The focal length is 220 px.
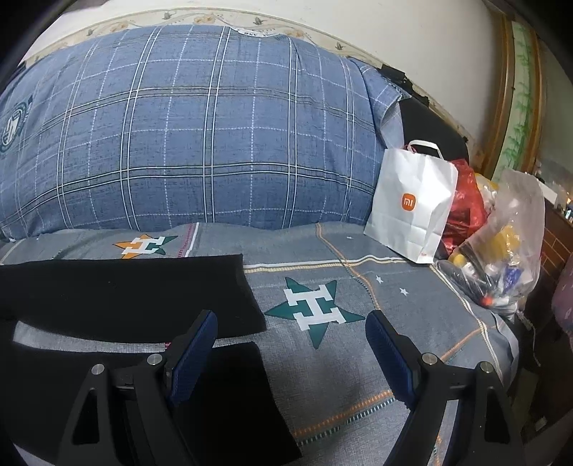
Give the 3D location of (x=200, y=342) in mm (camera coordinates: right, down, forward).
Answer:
(-39, 39, 86)

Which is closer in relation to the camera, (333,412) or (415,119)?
(333,412)

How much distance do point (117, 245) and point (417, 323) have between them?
0.461 m

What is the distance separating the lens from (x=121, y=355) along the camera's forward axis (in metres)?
0.140

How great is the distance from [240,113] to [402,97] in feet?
1.525

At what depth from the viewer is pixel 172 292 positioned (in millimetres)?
214

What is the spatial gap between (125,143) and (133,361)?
34.4 centimetres

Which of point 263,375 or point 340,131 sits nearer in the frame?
point 263,375

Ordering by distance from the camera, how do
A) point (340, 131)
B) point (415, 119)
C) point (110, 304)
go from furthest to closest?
point (415, 119) > point (340, 131) > point (110, 304)

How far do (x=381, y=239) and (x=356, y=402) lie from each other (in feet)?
1.206

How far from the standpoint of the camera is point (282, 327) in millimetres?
216

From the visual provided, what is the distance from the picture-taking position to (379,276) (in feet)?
1.081

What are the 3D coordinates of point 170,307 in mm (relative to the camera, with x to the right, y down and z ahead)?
(-121, 57, 200)

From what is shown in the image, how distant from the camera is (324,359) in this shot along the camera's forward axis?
0.641ft

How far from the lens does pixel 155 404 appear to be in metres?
0.047

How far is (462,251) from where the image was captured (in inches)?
15.40

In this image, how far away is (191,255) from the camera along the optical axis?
280 millimetres

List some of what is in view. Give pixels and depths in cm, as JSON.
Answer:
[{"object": "red bag", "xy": [466, 208], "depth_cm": 39.9}, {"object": "white paper bag", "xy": [412, 204], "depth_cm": 37.5}, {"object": "large blue plaid pillow", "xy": [201, 133], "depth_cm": 32.0}]
